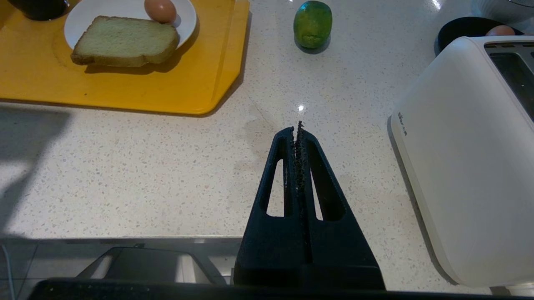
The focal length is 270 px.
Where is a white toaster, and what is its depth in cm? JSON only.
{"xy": [471, 158], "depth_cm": 24.4}
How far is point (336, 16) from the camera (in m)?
0.507
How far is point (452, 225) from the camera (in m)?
0.270
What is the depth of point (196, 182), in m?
0.335
